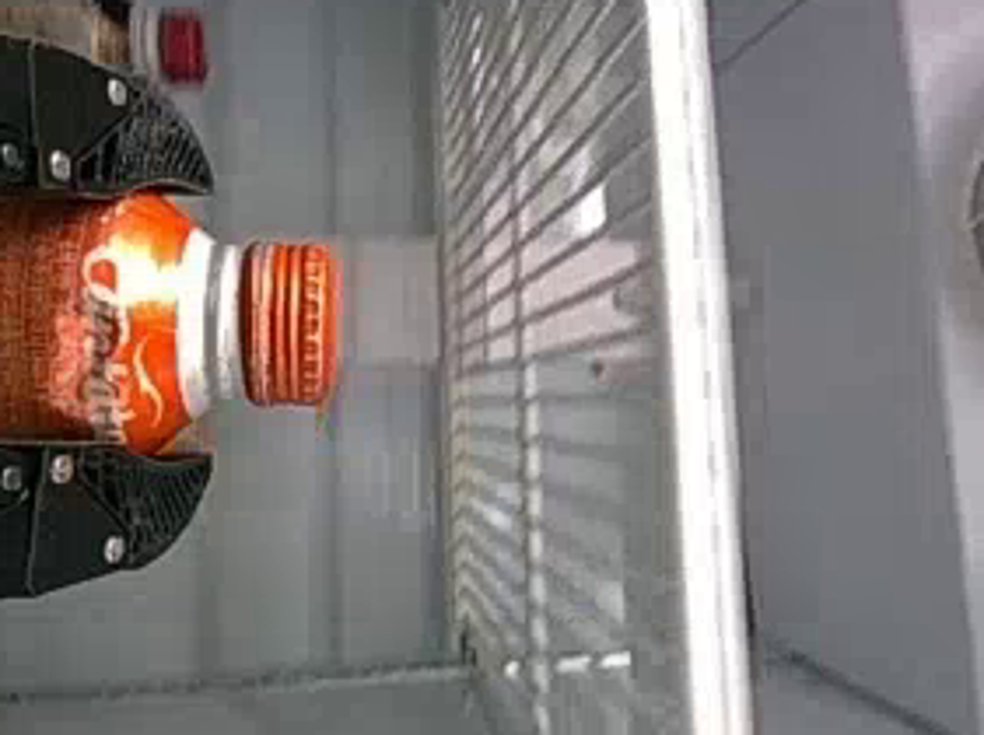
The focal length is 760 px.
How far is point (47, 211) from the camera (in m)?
0.14
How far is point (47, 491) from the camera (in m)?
0.12
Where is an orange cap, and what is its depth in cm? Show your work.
Position in the image: (292, 323)
Edges: (290, 243), (290, 404)
Size in the image = 404 - 243 = 161 px
Real size: about 3.3 cm
Depth = focal length * real size / size in the image = 760 * 3.3 / 161 = 15.6 cm
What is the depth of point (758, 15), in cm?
49.9
